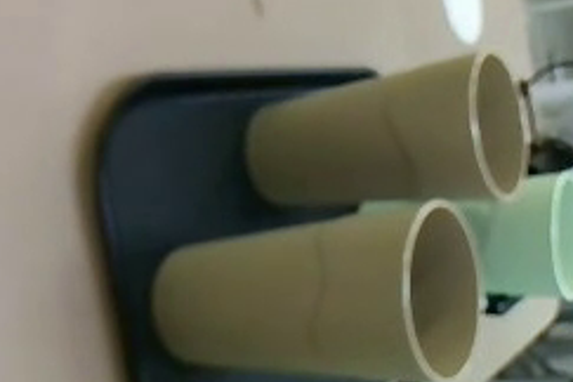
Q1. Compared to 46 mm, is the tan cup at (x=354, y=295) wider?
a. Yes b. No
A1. a. Yes

